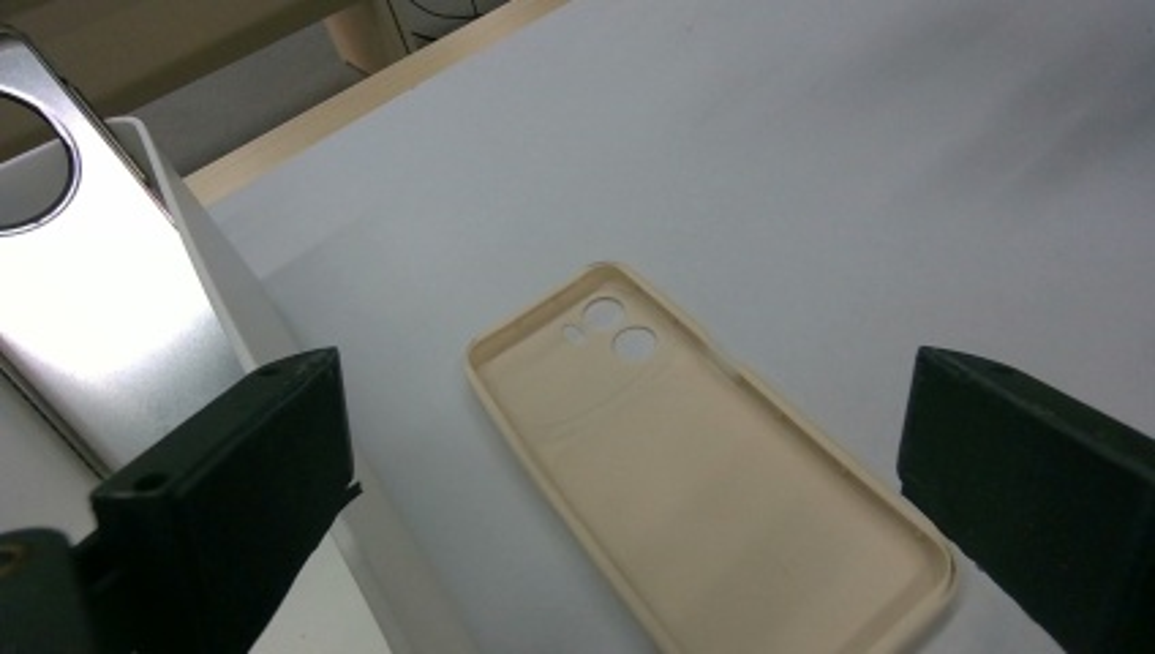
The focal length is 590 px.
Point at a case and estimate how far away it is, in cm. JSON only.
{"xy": [709, 478], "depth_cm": 19.1}
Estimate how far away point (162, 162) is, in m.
0.21
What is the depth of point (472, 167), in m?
0.33
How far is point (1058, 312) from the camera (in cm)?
21.0
